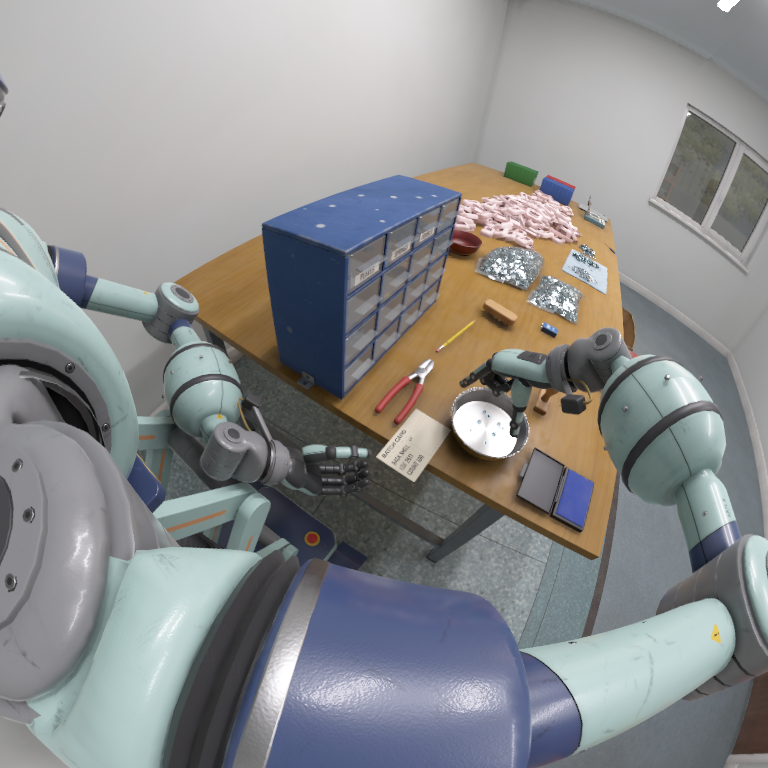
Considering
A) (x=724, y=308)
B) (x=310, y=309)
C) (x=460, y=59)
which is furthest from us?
(x=724, y=308)

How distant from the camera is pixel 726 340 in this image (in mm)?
2365

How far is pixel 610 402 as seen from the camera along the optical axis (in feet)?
0.862

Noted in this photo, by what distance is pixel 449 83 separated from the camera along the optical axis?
1.783 meters

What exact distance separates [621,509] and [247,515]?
167.6cm

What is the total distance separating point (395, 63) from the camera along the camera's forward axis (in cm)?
127.0

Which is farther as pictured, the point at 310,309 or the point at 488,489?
the point at 488,489

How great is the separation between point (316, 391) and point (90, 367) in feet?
1.623

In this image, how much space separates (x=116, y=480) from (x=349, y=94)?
6.121ft

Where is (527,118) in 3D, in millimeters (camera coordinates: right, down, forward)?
(1459, -2699, 2390)

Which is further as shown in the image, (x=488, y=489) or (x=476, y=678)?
(x=488, y=489)

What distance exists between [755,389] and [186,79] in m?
4.624

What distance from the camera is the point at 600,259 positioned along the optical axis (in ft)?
4.213

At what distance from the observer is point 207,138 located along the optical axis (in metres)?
0.829

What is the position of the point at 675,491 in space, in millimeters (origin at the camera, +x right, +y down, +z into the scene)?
(243, 90, 191)

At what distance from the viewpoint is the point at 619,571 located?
42.02 inches

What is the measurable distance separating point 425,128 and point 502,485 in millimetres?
2486

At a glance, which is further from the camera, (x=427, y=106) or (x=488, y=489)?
(x=427, y=106)

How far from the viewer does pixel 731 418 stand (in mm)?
1797

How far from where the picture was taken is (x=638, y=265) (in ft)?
8.832

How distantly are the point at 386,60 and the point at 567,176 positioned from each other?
2355mm

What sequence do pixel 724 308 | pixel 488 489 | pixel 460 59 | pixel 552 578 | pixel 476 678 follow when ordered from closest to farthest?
pixel 476 678, pixel 488 489, pixel 552 578, pixel 460 59, pixel 724 308

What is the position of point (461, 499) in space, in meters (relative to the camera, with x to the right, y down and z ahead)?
(0.317, 0.472, 1.277)
